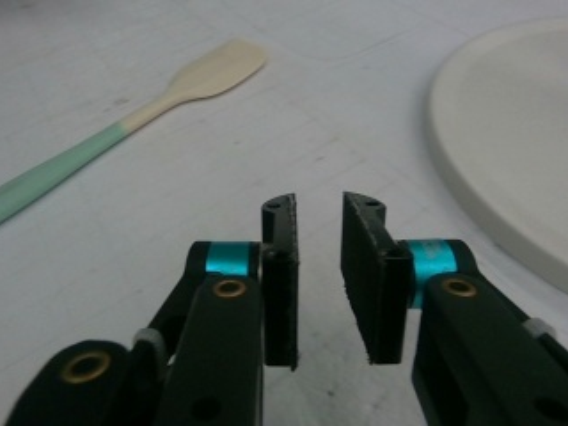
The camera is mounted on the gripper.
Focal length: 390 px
- Kindly provide the distance between the spot at 192,231 and the spot at 343,364. I need it in m. Roughly is fine.
= 0.08
- Looking at this photo, what's the depth of the spot at 318,178, in m? Roughly is fine.
= 0.18
- is the spatula at 91,148 further away than 0.13 m from cam
= yes
